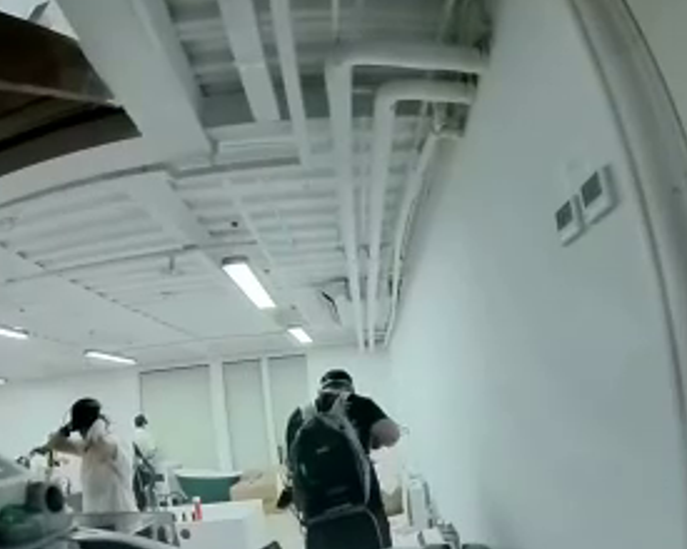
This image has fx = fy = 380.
* **closer to camera (pixel x=638, y=460 vs pixel x=413, y=131):** pixel x=638, y=460
* **pixel x=321, y=215 to pixel x=638, y=460 straight line (centimeters):** 233
* **lens-to-pixel x=321, y=215 distance (centimeters):** 259
* **range to pixel x=455, y=460 (centimeters):** 181
* **distance from pixel x=428, y=200 to pixel x=503, y=61 (centimeters):** 118
* **distance from camera to pixel x=535, y=457 (centimeters):** 88
* **camera distance difference pixel x=428, y=200 vs pixel x=503, y=61 (centimeters):** 116
